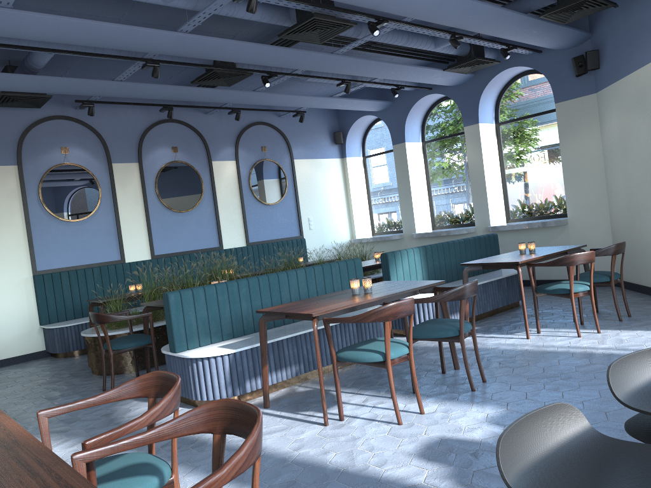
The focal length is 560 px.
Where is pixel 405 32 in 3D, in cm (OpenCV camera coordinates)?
(104, -276, 736)

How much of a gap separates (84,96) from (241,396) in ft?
19.4

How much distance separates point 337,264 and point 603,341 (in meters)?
2.55

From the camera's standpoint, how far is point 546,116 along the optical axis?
8.82 m

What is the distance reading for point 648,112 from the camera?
6.41m

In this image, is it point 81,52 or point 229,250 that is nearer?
point 81,52

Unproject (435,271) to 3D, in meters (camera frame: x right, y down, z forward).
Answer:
(1.31, 0.32, 6.75)

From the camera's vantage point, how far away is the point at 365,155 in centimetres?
1187

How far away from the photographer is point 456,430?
341cm

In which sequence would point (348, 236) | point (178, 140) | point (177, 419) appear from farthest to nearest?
point (348, 236) → point (178, 140) → point (177, 419)

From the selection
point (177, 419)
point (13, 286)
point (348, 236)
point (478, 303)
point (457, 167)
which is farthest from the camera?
point (348, 236)

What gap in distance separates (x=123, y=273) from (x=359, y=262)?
4.30 metres

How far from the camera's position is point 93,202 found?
329 inches

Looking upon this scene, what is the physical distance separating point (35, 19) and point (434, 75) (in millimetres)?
5622

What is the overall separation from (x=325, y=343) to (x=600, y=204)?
195 inches

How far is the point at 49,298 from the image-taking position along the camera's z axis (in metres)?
7.84

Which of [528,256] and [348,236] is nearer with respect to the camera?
[528,256]

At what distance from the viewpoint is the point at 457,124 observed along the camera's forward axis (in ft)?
33.0

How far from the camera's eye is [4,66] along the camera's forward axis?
7313mm

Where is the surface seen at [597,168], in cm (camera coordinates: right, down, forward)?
(379, -106, 784)

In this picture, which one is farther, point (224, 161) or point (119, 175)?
point (224, 161)

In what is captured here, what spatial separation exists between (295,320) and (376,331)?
2.61 ft

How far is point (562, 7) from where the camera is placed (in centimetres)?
618
